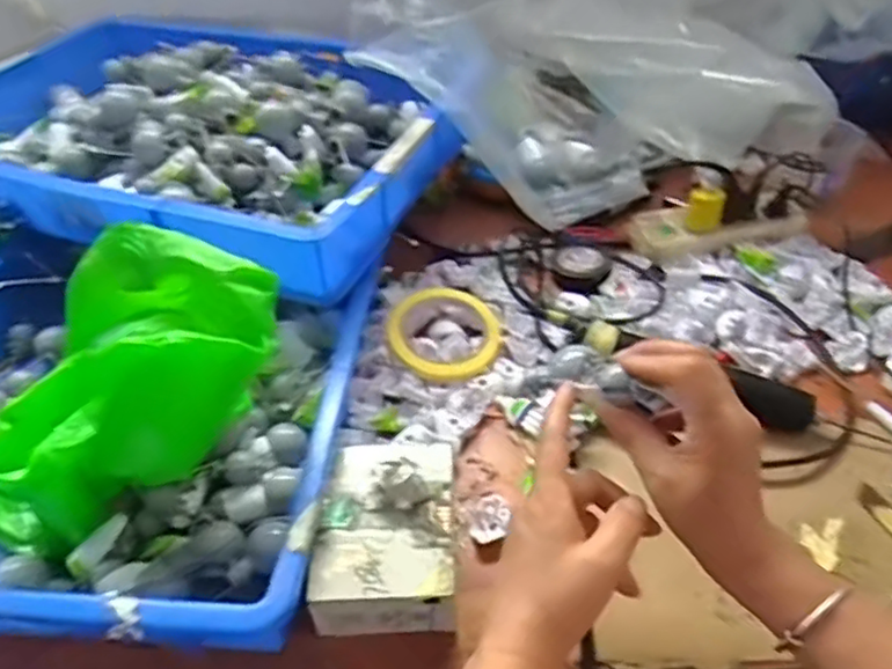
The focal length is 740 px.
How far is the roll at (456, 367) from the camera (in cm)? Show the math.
Edge pixels: (384, 332), (502, 332)
Physical size ≈ 10.6 cm
Size in the image = 502 - 384 = 118 px
Depth = focal length * physical size / size in the image = 740 * 10.6 / 118 = 66.5 cm
